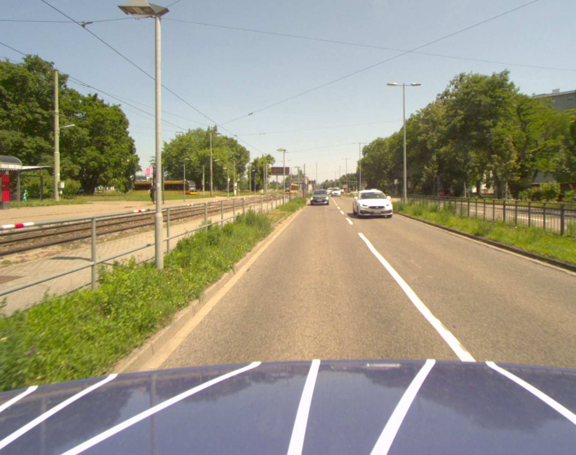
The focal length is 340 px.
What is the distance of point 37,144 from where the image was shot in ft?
118

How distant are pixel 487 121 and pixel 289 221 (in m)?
32.6

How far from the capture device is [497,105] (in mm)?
36073

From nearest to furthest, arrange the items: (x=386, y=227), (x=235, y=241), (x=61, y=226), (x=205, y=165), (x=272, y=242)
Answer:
(x=235, y=241) → (x=272, y=242) → (x=386, y=227) → (x=61, y=226) → (x=205, y=165)

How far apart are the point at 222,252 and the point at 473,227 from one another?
910 cm

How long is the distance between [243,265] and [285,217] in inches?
396

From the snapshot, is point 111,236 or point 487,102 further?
point 487,102

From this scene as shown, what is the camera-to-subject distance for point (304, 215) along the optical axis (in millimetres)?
21531

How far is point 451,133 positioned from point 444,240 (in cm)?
3553

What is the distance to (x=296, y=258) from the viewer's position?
8184 mm

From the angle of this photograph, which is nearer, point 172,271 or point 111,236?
point 172,271

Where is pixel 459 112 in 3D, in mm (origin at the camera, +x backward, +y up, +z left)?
(-44770, 16245, -24483)

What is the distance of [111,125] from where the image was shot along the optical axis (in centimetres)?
5033

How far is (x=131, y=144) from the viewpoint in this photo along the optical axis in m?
57.4

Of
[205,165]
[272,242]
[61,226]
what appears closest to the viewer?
[272,242]

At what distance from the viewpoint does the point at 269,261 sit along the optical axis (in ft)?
26.3

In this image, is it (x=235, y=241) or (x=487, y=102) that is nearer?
(x=235, y=241)

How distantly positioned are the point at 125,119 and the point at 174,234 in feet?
182

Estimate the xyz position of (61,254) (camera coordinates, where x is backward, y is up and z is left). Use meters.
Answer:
(-9.30, -0.63, 5.71)

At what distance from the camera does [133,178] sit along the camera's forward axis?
67.3 m

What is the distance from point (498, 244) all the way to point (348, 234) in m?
4.97

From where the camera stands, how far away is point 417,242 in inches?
395

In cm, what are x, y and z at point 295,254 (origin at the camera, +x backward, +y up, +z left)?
(-877, -66, -24)
